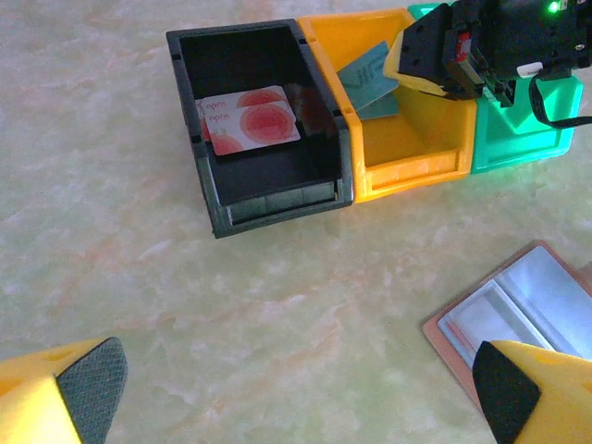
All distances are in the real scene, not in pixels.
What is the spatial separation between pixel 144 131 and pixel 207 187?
14.1 cm

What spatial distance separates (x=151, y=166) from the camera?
341 mm

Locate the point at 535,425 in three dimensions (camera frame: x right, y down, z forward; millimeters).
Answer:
(47, 40, 71)

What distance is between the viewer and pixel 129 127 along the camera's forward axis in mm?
360

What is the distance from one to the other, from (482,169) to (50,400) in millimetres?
365

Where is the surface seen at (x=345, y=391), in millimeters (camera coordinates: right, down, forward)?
(37, 126, 269)

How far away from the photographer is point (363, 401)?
10.52 inches

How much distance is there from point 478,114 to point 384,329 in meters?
0.204

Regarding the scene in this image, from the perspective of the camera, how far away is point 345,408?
0.264 m

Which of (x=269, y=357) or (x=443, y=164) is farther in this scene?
(x=443, y=164)

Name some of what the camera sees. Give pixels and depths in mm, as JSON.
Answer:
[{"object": "green plastic bin", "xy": [518, 143], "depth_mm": 347}, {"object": "black plastic bin", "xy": [277, 199], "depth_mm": 291}, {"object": "orange plastic bin", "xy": [412, 170], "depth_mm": 321}]

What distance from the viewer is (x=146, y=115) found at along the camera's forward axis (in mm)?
369

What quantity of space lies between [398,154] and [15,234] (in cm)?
35.5

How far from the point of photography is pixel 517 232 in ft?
1.150

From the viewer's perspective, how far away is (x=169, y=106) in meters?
0.377

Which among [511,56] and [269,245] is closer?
[511,56]

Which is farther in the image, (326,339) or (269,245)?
(269,245)

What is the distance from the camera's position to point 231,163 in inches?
13.52
